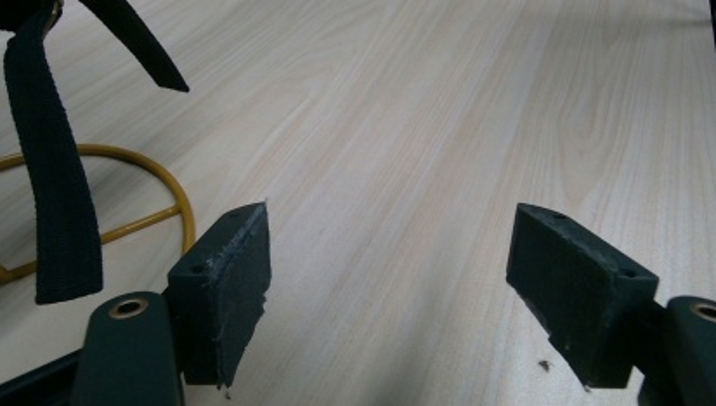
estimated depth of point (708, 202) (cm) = 18
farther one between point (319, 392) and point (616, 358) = point (319, 392)
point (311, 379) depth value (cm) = 14
